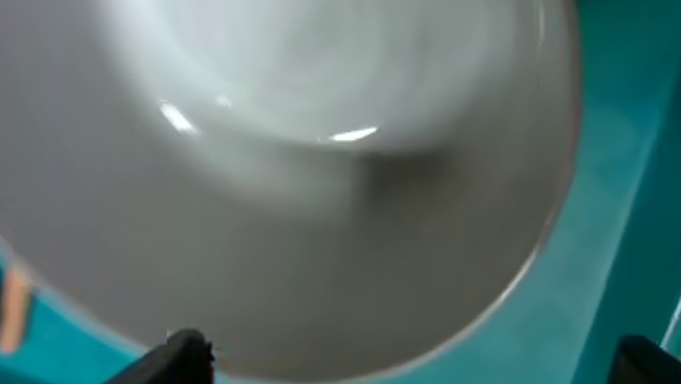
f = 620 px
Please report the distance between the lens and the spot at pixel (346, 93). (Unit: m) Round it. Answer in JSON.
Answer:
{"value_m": 0.14}
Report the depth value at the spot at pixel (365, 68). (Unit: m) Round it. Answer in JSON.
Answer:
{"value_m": 0.13}
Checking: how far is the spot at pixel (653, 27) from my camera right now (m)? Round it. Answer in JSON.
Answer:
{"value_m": 0.11}
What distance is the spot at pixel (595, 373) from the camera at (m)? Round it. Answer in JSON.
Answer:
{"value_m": 0.15}
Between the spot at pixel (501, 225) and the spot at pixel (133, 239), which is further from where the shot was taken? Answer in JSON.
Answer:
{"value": "spot at pixel (133, 239)"}
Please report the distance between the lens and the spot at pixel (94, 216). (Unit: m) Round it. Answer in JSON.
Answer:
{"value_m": 0.14}
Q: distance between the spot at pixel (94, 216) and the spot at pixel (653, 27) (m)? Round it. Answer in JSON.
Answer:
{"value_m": 0.12}
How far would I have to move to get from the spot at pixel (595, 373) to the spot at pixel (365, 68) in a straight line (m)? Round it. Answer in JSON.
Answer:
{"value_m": 0.09}
